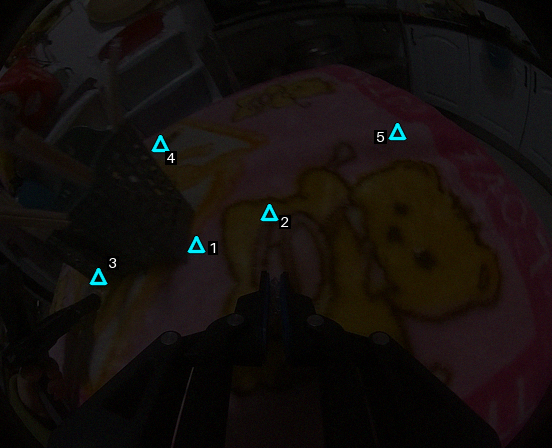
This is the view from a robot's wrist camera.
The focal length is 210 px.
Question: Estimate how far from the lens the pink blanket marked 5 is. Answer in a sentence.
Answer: The pink blanket marked 5 sits 17.5 cm from the camera.

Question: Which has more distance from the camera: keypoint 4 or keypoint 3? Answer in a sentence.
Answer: Of keypoint 3 and keypoint 4, the one sitting further away is keypoint 4.

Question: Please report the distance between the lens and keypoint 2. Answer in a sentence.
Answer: In camera coordinates, keypoint 2 has a depth of 17.9 cm.

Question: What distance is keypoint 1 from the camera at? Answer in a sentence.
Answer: The camera's distance to keypoint 1 comes out to 18.6 cm.

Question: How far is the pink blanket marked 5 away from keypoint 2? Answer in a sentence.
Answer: A straight line from the pink blanket marked 5 to keypoint 2 would be 15.6 cm long.

